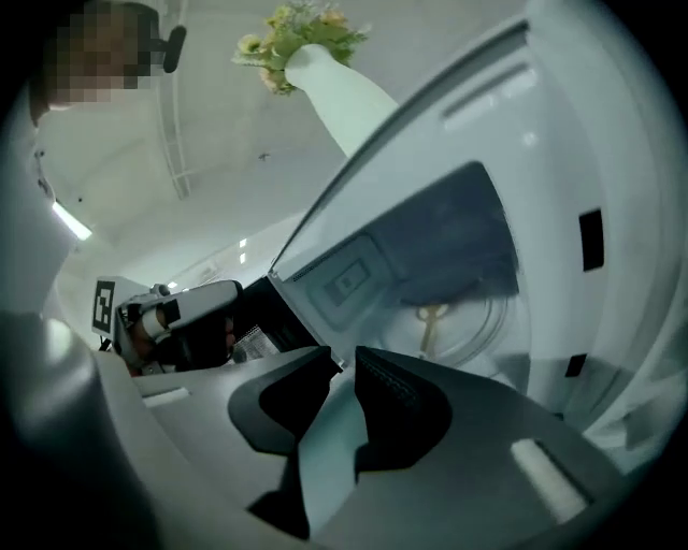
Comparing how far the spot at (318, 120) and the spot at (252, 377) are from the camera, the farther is the spot at (318, 120).
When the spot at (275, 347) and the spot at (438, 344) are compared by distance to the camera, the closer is the spot at (438, 344).
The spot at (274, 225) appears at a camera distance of 121 in.
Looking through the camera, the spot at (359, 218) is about 3 in away.
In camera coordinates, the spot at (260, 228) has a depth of 115 in.
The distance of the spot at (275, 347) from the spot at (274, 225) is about 128 in.
